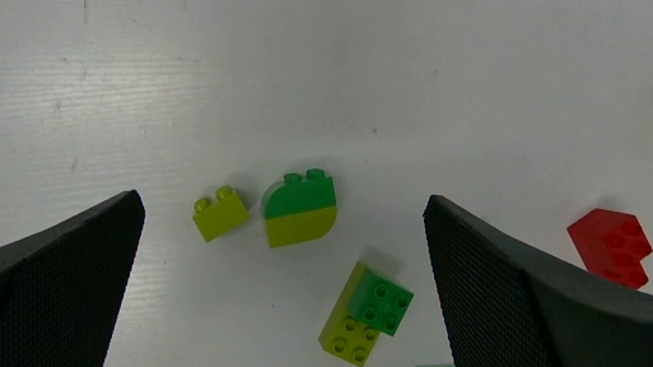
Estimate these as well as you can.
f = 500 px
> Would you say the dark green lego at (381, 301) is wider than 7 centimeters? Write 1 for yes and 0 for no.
0
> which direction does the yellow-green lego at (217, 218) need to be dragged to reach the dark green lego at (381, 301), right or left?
Right.
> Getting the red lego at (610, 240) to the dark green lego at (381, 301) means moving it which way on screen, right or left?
Left.
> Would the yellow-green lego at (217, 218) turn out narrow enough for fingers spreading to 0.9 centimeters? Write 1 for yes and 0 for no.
0
